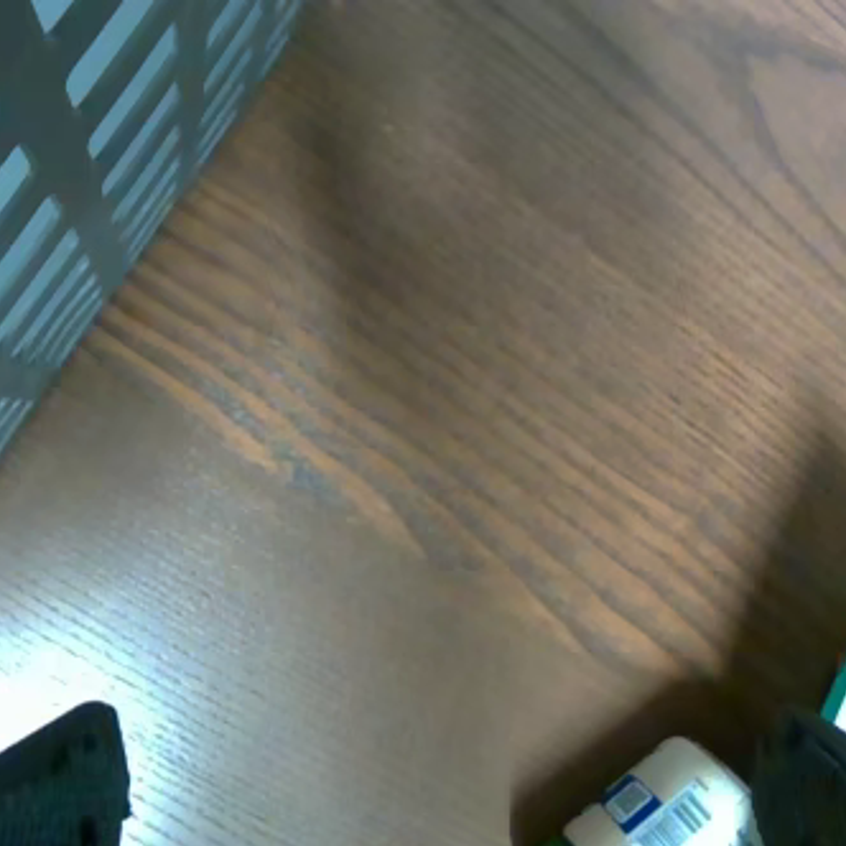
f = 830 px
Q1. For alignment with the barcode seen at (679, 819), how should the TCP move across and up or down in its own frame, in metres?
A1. Right 0.083 m; down 0.160 m

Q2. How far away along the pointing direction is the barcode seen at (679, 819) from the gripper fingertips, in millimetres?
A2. 126 mm

